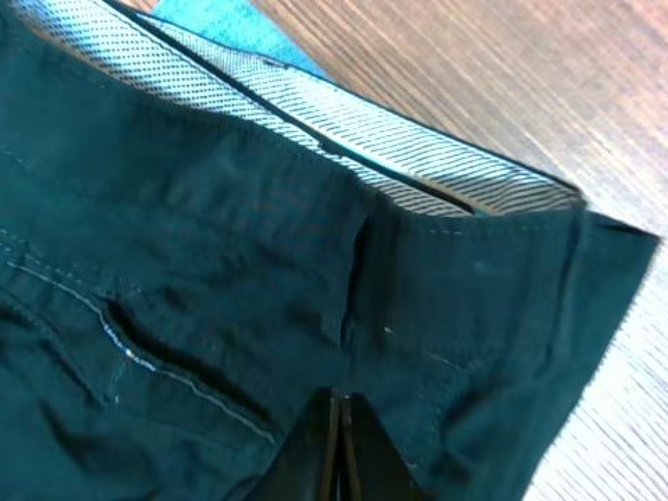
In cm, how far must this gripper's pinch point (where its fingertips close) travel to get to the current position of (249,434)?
13.6

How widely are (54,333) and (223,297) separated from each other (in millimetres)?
87

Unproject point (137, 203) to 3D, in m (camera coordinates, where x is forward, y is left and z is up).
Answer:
(0.221, 0.095, 0.023)

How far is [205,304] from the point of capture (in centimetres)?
22.3

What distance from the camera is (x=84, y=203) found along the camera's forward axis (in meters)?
0.223

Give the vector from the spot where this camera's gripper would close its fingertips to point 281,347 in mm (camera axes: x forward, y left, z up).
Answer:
(121, 26, -12)

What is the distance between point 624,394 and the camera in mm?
229

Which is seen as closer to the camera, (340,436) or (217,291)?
(340,436)

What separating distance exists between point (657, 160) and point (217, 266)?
23.1cm

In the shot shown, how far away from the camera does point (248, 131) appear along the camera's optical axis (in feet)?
0.710

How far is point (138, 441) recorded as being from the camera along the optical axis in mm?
222

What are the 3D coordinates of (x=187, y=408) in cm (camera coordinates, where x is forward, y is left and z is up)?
(21.8, 7.0, -7.6)

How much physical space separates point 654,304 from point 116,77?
296mm

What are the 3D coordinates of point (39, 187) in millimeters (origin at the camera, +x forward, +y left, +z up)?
(225, 146, 31)

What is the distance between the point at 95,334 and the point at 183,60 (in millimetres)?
141

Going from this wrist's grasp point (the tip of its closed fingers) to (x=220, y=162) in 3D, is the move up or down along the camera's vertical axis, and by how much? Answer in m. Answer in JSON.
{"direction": "up", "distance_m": 0.076}

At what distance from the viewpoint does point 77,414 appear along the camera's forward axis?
22.6 cm

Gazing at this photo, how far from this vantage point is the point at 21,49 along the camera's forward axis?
0.741 feet

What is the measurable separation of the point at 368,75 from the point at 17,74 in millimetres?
176

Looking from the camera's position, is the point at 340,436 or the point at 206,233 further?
the point at 206,233

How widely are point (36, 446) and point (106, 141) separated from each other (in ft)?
0.512

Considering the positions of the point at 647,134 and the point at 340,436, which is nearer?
the point at 340,436

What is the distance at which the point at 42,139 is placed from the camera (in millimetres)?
225

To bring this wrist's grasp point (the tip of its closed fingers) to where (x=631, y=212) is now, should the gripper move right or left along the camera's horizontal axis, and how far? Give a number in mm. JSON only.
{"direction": "right", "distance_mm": 153}

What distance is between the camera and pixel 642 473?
228 mm
